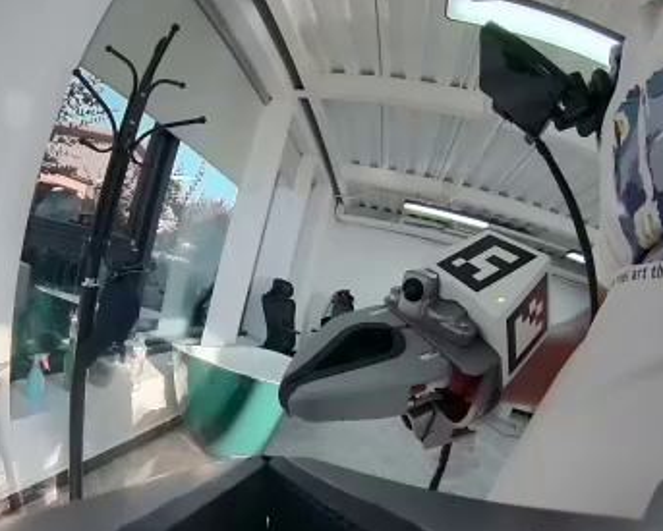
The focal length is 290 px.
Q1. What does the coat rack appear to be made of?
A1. Dark-coloured metal

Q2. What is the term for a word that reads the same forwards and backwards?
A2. Such a word is called a palindrome.

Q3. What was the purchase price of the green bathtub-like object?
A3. The price of that object cannot be determined from the photo.

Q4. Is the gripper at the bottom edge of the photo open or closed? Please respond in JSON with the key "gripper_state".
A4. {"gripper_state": "closed"}

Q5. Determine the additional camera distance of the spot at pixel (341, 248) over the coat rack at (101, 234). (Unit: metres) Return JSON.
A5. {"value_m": 3.85}

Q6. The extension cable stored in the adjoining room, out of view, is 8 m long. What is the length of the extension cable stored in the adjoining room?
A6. The extension cable is 8 m long.

